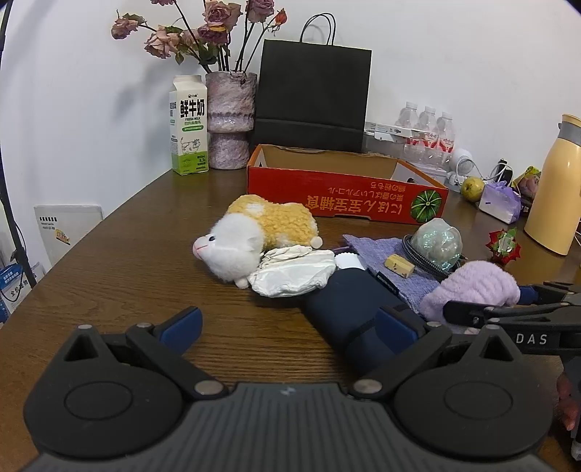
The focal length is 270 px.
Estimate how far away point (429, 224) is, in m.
0.28
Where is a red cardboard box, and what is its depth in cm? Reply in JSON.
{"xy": [331, 182], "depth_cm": 37.7}
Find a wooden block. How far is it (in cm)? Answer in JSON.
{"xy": [396, 263], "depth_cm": 28.2}
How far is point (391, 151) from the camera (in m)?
0.61
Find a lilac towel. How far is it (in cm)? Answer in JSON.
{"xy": [479, 282], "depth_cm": 18.6}
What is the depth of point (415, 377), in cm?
5.9
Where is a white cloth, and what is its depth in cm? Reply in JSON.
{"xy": [293, 271], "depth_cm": 22.4}
